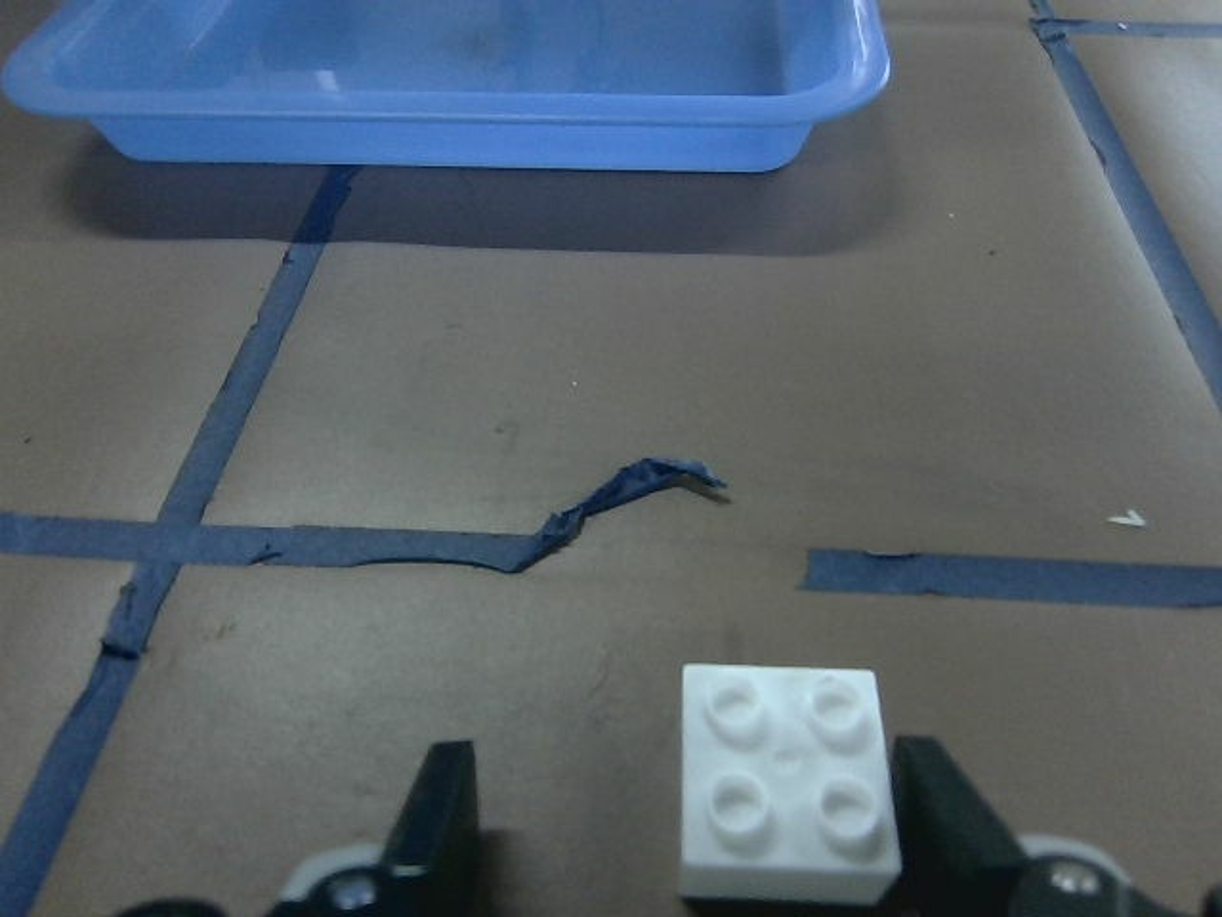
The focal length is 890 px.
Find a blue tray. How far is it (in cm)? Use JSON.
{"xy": [575, 106], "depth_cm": 23.5}
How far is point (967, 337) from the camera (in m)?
0.226
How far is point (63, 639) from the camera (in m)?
0.178
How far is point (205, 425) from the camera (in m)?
0.213
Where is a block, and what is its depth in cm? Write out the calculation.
Location: (787, 774)
Endpoints: (681, 783), (888, 786)
Size in the image = sqrt((888 - 681)^2 + (786 - 783)^2) = 207 px
Real size ≈ 3.1 cm
Distance = focal length * real size / size in the image = 890 * 3.1 / 207 = 13.3 cm
